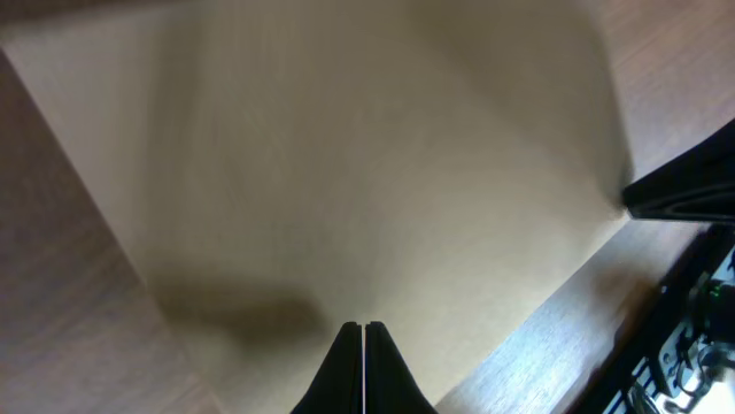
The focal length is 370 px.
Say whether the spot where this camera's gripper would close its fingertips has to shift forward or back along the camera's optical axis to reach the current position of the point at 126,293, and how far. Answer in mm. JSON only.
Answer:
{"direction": "forward", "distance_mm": 82}

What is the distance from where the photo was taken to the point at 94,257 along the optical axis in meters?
0.17

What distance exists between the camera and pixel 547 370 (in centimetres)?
32.2

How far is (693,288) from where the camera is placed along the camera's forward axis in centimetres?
38.6

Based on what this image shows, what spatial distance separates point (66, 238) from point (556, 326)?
1.146 ft

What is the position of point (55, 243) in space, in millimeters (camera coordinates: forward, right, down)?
(164, -139, 16)

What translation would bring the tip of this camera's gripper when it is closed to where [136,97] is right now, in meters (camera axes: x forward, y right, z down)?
(0.067, -0.101, -0.082)

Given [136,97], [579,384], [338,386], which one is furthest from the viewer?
[579,384]

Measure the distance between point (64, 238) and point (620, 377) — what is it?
44.8cm

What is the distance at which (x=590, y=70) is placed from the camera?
31.8 cm

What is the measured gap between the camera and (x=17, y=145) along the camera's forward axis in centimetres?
15.6

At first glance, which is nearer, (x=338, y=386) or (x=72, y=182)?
(x=338, y=386)

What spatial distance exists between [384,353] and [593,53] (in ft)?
1.15

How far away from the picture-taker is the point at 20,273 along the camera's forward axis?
15.9cm

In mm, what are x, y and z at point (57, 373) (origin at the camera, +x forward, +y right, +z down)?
(167, -141, 75)

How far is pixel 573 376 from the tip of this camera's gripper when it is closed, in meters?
0.33

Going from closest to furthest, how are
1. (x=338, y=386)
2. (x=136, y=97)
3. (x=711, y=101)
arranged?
1. (x=338, y=386)
2. (x=136, y=97)
3. (x=711, y=101)

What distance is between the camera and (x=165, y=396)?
0.19 m

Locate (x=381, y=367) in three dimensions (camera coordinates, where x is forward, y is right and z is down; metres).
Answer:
(0.069, 0.002, 0.030)

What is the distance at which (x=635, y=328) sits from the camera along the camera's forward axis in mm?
381

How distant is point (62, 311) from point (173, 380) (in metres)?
0.06

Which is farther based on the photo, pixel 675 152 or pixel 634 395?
pixel 675 152

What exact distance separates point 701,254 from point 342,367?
0.52m

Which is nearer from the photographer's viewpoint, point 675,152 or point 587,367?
point 587,367

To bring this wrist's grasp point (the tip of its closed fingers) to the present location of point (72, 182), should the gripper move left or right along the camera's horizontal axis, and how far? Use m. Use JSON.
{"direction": "left", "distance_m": 0.132}

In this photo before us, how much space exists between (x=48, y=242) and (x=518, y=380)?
0.33 meters

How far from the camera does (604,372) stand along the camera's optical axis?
1.189ft
